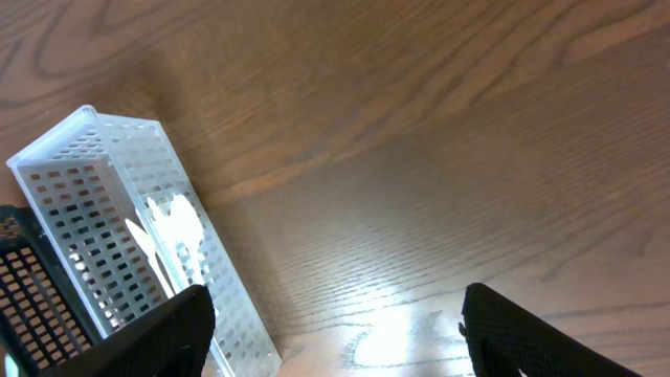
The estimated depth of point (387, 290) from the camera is 35.3cm.
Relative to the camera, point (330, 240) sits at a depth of 35.8cm.
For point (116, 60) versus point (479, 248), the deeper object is point (116, 60).
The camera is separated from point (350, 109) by 33.0cm.
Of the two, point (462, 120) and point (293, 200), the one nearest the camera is point (462, 120).
